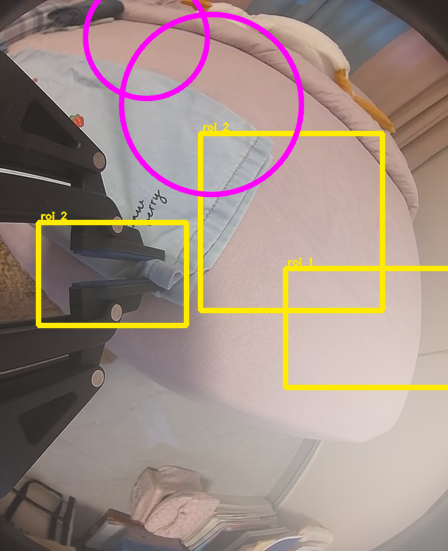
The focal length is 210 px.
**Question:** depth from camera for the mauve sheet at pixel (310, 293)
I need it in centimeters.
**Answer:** 13.7 centimetres

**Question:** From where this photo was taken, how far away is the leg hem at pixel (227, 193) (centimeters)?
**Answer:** 12.8 centimetres

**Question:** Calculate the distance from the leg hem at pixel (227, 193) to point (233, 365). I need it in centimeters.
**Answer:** 10.3 centimetres

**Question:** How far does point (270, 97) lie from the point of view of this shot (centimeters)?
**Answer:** 22.2 centimetres

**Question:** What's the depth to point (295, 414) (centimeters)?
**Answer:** 11.6 centimetres

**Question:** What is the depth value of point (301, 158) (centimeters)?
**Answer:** 18.5 centimetres

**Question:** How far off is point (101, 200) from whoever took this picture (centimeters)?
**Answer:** 6.4 centimetres

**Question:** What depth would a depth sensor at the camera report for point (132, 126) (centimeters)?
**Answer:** 11.4 centimetres

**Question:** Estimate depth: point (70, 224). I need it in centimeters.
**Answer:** 6.0 centimetres

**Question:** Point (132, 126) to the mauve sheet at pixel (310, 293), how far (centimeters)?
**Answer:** 17.1 centimetres

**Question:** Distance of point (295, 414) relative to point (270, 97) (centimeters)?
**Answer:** 37.2 centimetres

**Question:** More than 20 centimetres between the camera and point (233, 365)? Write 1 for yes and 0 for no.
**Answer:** 0

